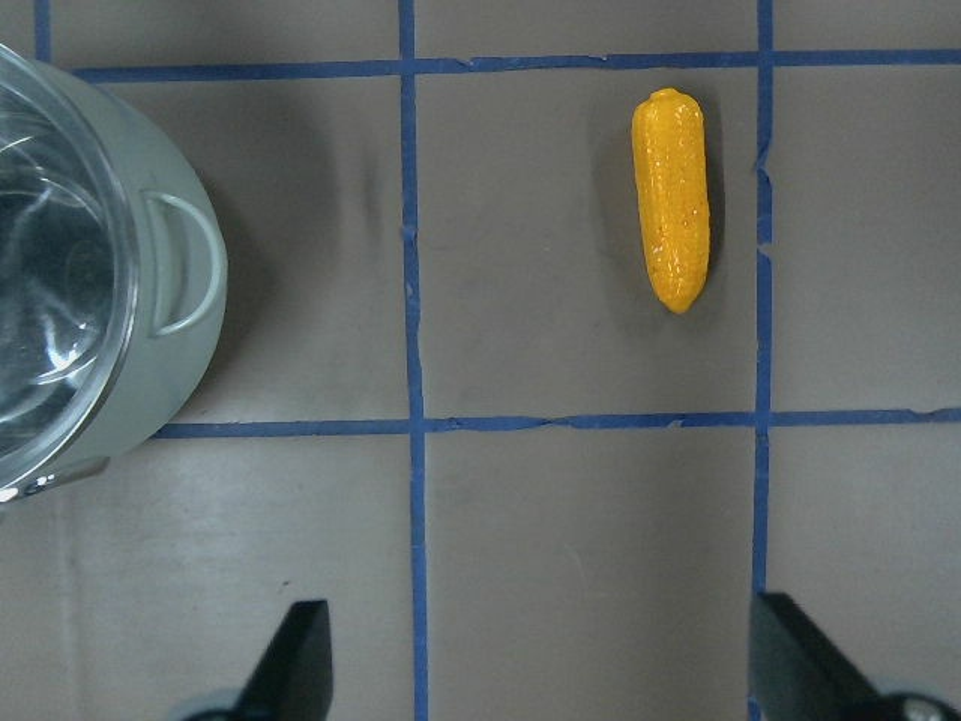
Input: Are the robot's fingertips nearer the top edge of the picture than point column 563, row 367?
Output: No.
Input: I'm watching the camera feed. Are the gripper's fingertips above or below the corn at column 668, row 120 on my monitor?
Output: The gripper's fingertips appear below the corn at column 668, row 120 in the frame.
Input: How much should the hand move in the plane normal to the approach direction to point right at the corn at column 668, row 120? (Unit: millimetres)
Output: Aligning the claw with the corn at column 668, row 120 in the gripper frame takes 100 millimetres right and 179 millimetres up.
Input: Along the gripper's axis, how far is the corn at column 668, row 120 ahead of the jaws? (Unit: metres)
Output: In the pointing direction, the distance still to close between the jaws and the corn at column 668, row 120 is 0.280 metres.
